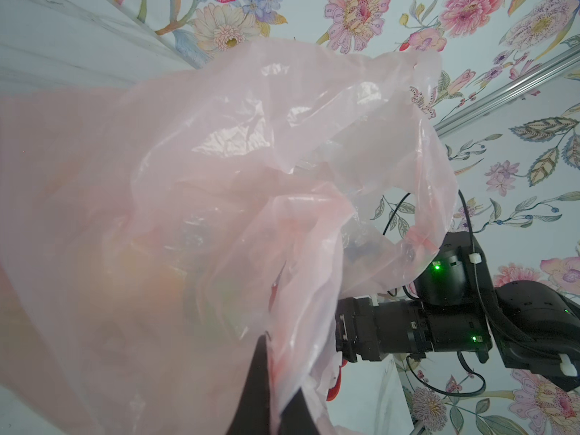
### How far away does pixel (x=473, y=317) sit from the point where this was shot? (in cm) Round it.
27 cm.

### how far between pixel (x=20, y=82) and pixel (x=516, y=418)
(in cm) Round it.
105 cm.

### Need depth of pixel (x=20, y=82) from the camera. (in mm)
231 mm.

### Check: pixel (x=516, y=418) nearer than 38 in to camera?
Yes.

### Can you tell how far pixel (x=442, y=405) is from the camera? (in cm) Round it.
69 cm.

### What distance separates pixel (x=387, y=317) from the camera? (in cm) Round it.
30 cm.

